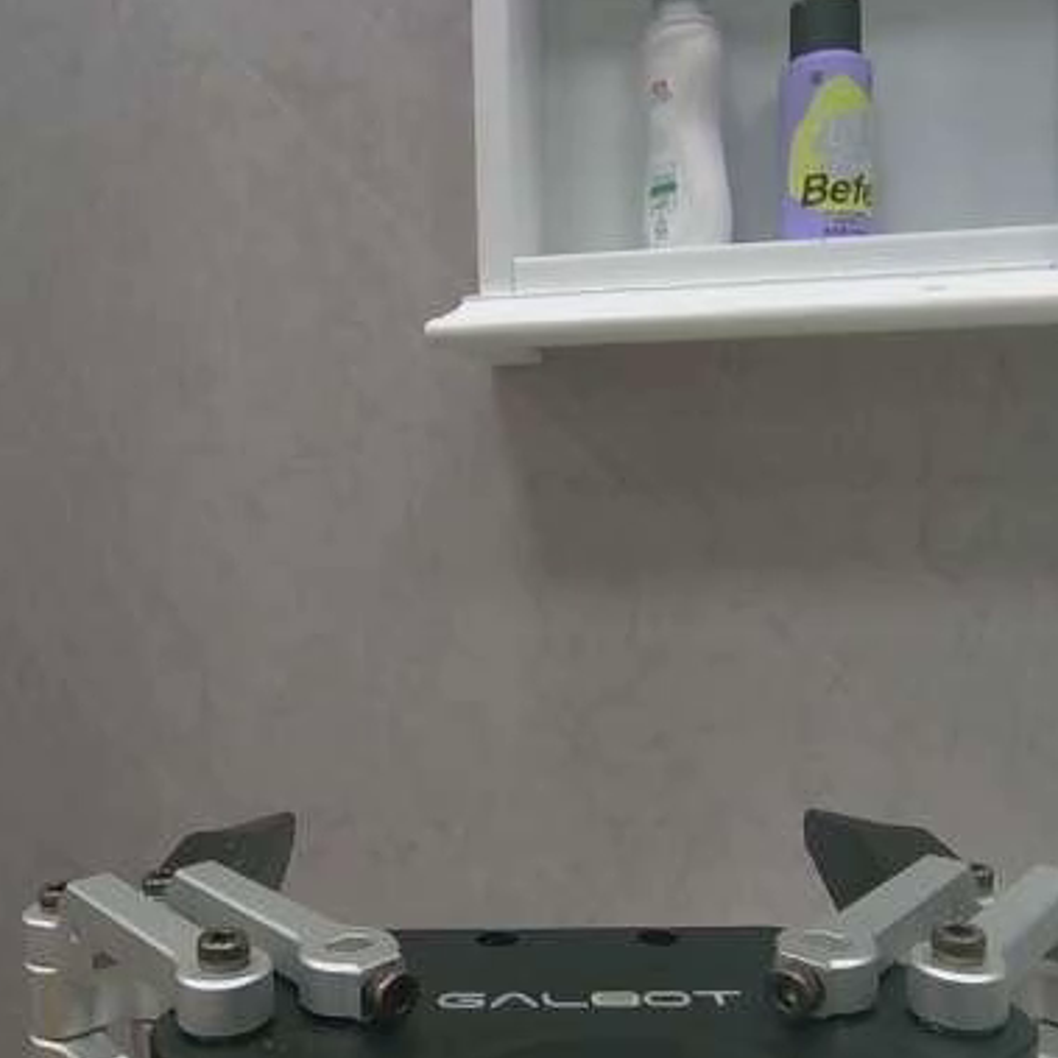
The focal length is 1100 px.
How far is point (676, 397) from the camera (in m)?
0.60
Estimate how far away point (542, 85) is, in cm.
60.5
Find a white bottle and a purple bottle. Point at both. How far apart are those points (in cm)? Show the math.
White bottle: pixel (688, 196), depth ≈ 54.4 cm
Purple bottle: pixel (830, 79), depth ≈ 51.9 cm
Gap in the image plane ≈ 7.9 cm
Depth gap = 54.4 - 51.9 = 2.5 cm
Total distance = √(gap in the image plane² + depth gap²) = √(7.9² + 2.5²) = 8.3 cm
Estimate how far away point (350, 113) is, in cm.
63.6
